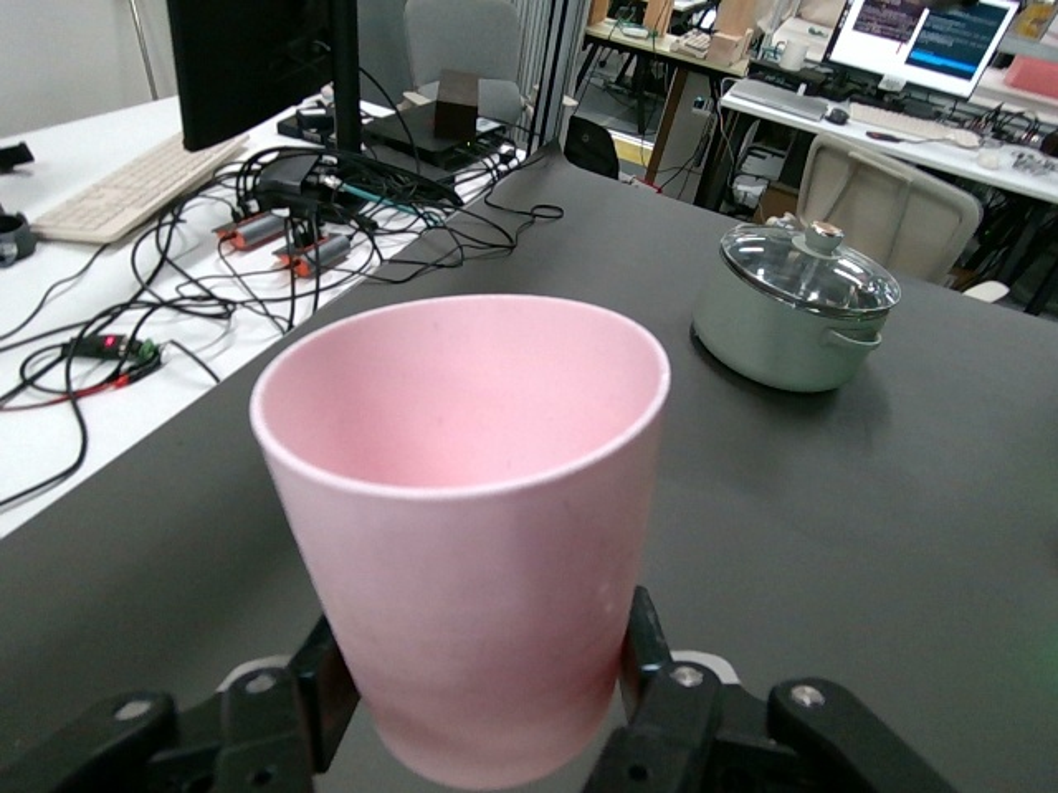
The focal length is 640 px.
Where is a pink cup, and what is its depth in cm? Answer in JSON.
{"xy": [460, 445], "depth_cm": 14.7}
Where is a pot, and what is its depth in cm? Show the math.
Pixel: (791, 309)
Endpoints: (710, 267), (880, 339)
Apparent span = √((880 − 710)² + (339 − 267)²) = 185 px
Real span ≈ 23.2 cm
Distance = focal length × real span ÷ apparent span = 640 × 23.2 ÷ 185 = 80.3 cm
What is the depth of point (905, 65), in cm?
224.6
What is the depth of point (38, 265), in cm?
80.6
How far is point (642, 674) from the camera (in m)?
0.120
